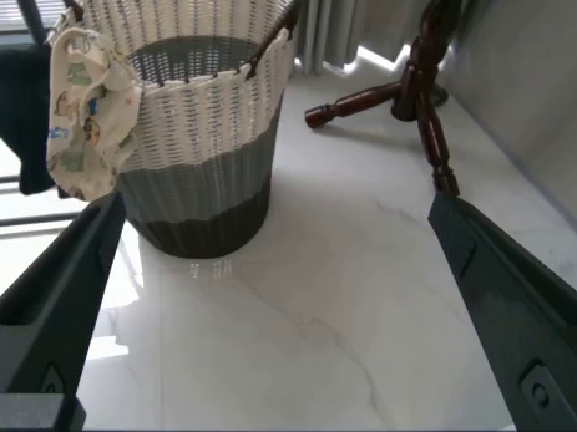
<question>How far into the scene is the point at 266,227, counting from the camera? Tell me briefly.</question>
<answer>From where the picture was taken, the point at 266,227 is about 93.1 cm away.</answer>
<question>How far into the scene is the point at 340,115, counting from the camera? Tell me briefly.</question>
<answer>From where the picture was taken, the point at 340,115 is about 111.3 cm away.</answer>
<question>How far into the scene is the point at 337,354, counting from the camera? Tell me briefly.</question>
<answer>From where the picture was taken, the point at 337,354 is about 76.3 cm away.</answer>
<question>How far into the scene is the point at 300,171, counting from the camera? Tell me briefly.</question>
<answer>From where the picture was taken, the point at 300,171 is about 105.3 cm away.</answer>
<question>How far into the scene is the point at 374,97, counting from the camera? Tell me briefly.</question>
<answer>From where the picture was taken, the point at 374,97 is about 106.6 cm away.</answer>
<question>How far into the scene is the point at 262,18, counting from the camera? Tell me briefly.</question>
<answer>From where the picture was taken, the point at 262,18 is about 82.9 cm away.</answer>
